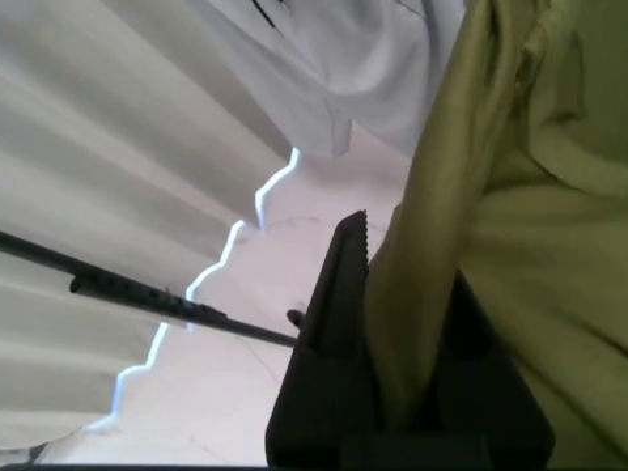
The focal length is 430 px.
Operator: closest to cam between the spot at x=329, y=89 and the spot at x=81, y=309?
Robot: The spot at x=329, y=89.
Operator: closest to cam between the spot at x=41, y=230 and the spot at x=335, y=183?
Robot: The spot at x=41, y=230.
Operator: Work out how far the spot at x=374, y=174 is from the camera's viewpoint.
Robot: 4.4ft.
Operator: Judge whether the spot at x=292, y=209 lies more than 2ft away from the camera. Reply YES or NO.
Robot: YES.
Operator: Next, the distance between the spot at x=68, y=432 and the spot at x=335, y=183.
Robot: 4.0ft.
